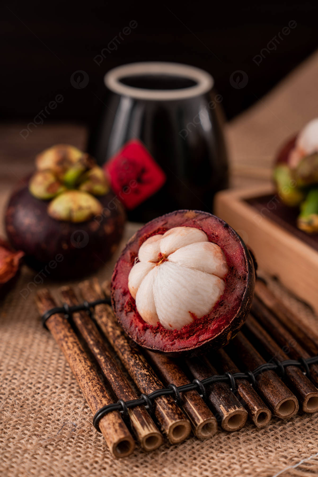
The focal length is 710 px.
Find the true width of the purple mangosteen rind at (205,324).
6.0 cm

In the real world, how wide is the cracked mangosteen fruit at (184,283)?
6.0 cm

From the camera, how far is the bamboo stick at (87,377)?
29.6 cm

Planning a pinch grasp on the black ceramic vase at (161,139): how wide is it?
8.9 cm

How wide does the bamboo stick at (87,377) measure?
0.8 cm

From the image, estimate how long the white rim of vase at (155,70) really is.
6.9 cm

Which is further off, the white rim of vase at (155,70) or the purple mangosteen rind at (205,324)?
The white rim of vase

